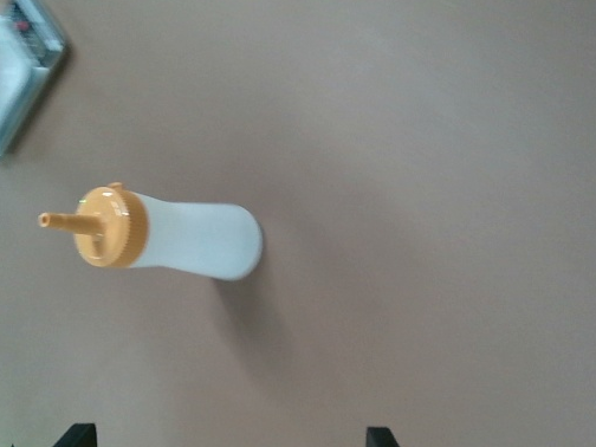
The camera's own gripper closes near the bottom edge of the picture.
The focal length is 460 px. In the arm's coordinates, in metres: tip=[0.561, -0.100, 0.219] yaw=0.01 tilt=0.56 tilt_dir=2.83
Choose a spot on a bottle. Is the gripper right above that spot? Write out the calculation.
Bottle: pixel (124, 228)
Going straight down, the gripper lands at: (395, 358)
Gap right in the picture: about -0.127 m
Gap up in the picture: about 0.092 m
Picture right, in the arm's axes = (cos(yaw), sin(yaw)) = (cos(0.01), sin(0.01)) = (1.000, 0.010)
Picture up, in the arm's axes = (-sin(yaw), cos(yaw)) = (-0.010, 1.000)
Move = gap right * picture right + gap up * picture up = -0.127 * (1.000, 0.010) + 0.092 * (-0.010, 1.000) = (-0.128, 0.091) m
New position = tip + move = (0.561, -0.100) + (-0.128, 0.091) = (0.433, -0.009) m
Length of the move = sqrt((-0.128)^2 + 0.091^2) = 0.157 m
Lined up (within 0.02 m)? 0.157 >= 0.02, so no
